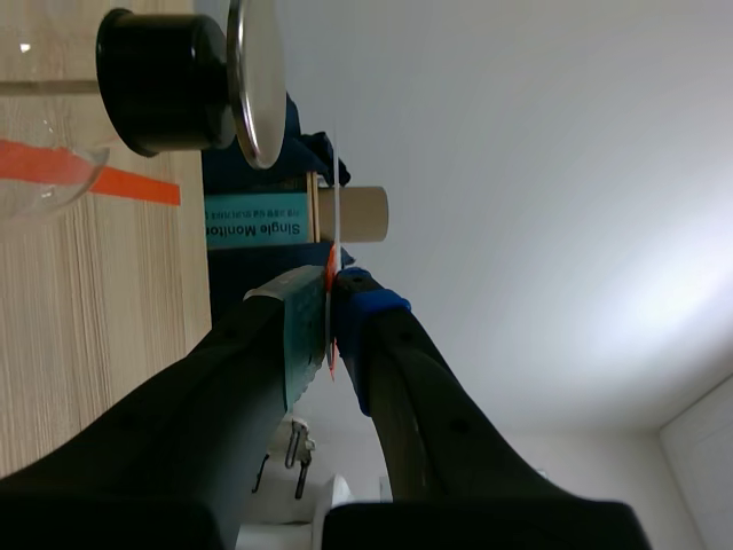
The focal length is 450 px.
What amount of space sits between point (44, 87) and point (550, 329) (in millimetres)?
1740

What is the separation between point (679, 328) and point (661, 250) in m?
0.506

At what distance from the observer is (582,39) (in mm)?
877

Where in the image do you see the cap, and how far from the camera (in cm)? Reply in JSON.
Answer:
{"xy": [260, 80], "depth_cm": 12.3}

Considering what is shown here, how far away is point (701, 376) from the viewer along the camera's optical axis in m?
1.944

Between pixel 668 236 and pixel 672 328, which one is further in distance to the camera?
pixel 672 328

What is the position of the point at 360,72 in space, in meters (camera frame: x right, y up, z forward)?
(-0.028, 0.415, 0.926)

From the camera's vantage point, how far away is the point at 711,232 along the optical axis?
4.156 feet

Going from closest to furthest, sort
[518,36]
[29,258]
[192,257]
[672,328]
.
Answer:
1. [29,258]
2. [192,257]
3. [518,36]
4. [672,328]

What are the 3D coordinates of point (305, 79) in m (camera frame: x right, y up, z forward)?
(-0.143, 0.405, 0.934)

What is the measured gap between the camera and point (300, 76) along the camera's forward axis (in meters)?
0.928

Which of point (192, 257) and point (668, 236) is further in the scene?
point (668, 236)

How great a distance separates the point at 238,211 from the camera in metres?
0.563

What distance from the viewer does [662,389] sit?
6.722ft

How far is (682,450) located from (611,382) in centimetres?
72.0

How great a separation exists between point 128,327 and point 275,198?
280 millimetres

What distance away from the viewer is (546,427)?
2.405 metres

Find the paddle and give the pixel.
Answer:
[332, 267]

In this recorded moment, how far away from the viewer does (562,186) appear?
3.770 ft
